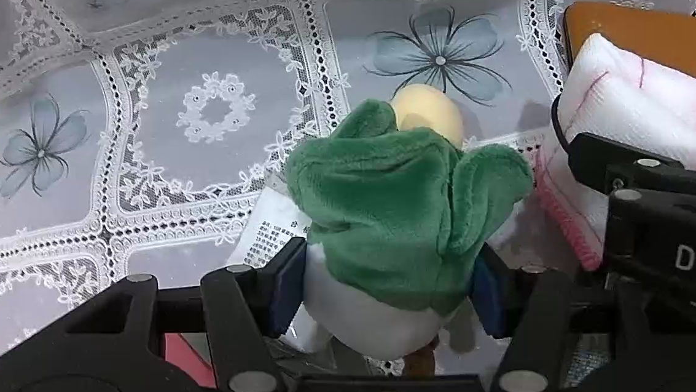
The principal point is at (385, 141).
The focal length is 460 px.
Give me the signed offset of the green plush from the camera along each of the axes x right, y down, z forward, in inches.
(0.1, 0.7, 4.4)
